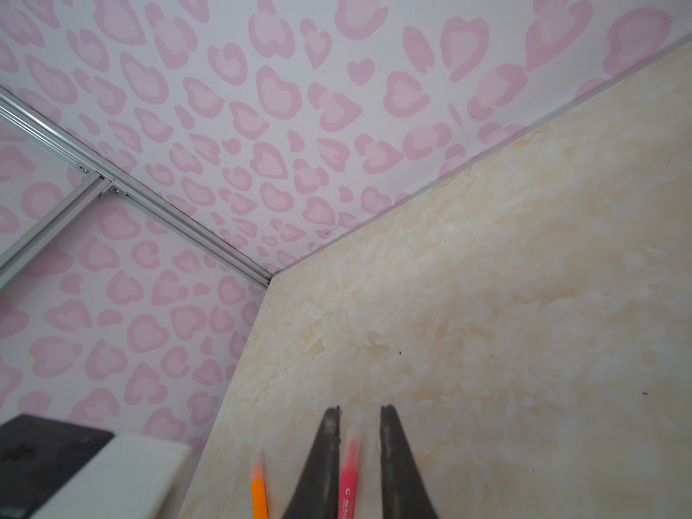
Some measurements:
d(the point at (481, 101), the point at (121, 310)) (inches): 28
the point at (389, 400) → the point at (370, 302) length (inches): 5
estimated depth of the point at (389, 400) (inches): 12
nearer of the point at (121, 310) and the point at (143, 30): point at (143, 30)
